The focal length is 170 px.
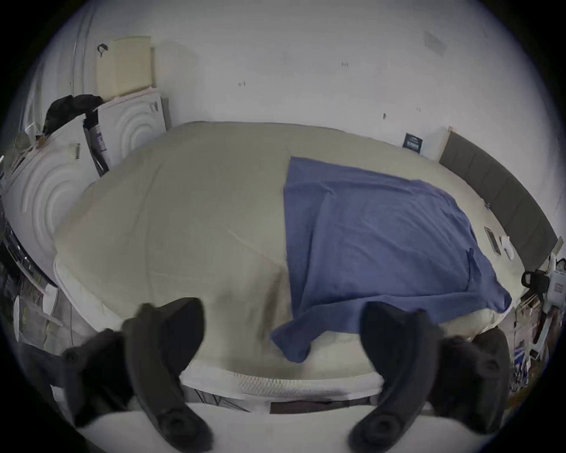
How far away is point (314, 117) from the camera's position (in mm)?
940

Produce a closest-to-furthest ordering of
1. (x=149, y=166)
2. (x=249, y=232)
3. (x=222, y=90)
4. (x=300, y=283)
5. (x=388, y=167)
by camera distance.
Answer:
(x=300, y=283) < (x=249, y=232) < (x=149, y=166) < (x=388, y=167) < (x=222, y=90)

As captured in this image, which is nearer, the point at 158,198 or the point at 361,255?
the point at 361,255

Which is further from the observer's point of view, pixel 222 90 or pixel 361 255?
pixel 222 90

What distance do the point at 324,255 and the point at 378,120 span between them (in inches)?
45.66

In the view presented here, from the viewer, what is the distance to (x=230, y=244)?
257 millimetres

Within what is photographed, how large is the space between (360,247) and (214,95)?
126.6cm

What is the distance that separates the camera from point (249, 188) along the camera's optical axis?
1.190 feet

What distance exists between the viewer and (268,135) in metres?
0.68

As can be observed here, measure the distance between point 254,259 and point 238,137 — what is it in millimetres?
606

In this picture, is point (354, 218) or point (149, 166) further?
point (149, 166)

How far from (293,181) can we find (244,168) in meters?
0.15

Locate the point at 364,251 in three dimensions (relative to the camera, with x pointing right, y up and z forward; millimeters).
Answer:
(135, -40, 257)

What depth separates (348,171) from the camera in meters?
0.45

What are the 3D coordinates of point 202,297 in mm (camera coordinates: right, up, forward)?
(-109, -95, 198)

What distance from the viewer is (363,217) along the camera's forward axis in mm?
311

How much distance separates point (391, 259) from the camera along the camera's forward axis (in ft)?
0.81

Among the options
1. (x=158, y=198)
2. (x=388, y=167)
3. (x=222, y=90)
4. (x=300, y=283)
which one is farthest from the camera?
(x=222, y=90)

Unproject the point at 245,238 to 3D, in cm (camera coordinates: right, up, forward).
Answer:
(-6.1, -1.8, 26.7)

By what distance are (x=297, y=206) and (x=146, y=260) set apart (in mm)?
298

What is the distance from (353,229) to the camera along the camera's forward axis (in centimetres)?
28.9

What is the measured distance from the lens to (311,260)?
24.1 cm

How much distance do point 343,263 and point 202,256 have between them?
0.22 meters
